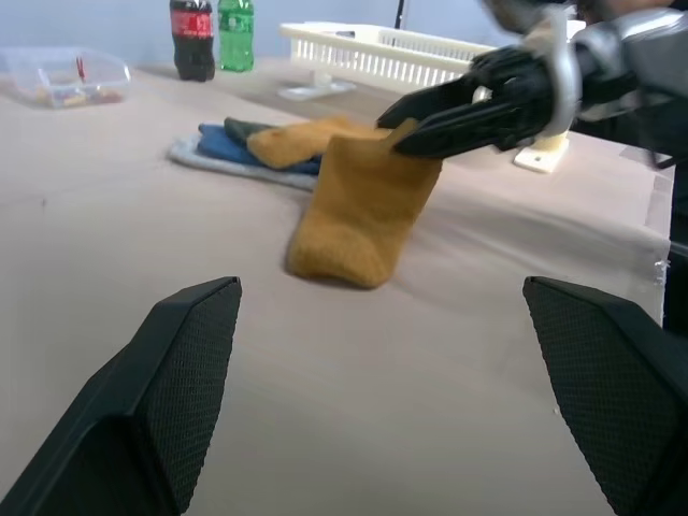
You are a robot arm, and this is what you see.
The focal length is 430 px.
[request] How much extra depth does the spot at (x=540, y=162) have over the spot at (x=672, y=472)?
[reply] 44.3 cm
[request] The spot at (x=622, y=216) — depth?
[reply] 40.9 cm
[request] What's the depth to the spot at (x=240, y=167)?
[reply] 38.0 cm
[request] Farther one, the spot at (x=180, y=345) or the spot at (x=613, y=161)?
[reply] the spot at (x=613, y=161)
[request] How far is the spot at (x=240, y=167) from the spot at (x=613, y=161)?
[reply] 48.6 cm
